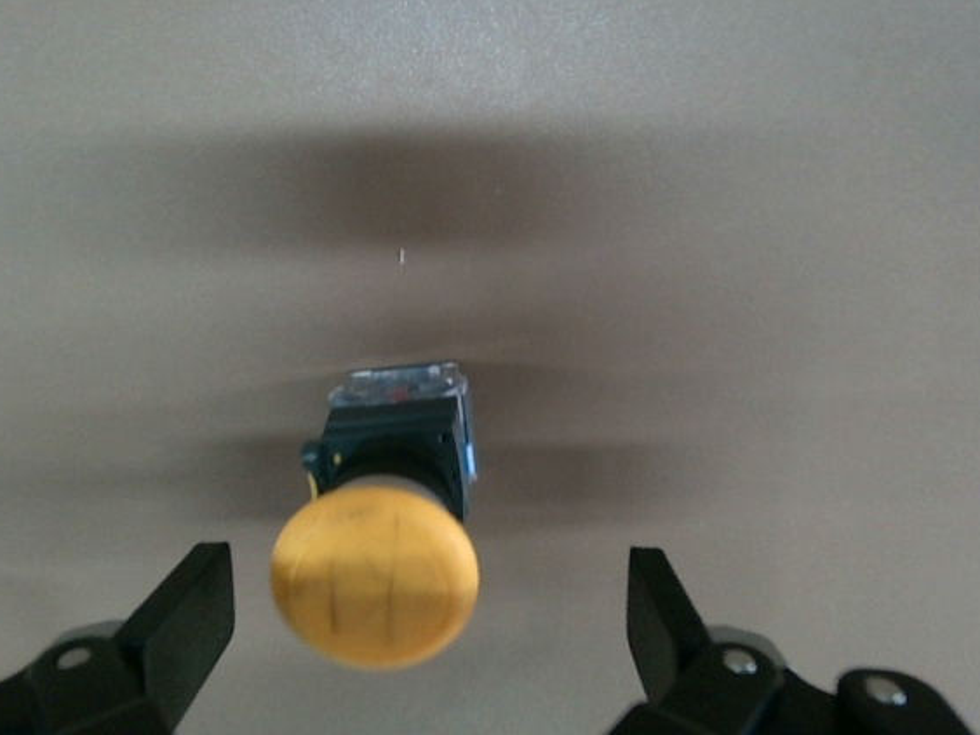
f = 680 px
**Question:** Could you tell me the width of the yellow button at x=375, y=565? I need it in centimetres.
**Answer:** About 3.7 centimetres, judging by the image.

